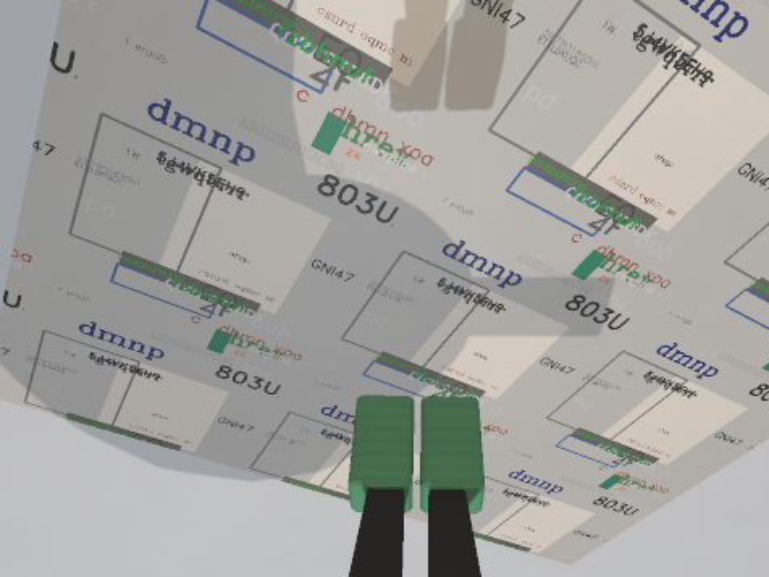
Measured sideways from the fingers, the position of the sheet of paper near <433, 238> is 3 millimeters right.
The distance from the fingertips to the point at <419, 139> is 56 millimeters.
The distance from the fingertips to the point at <67, 294> is 101 millimeters.
To line up with the point at <291, 424>, the gripper must shift left.
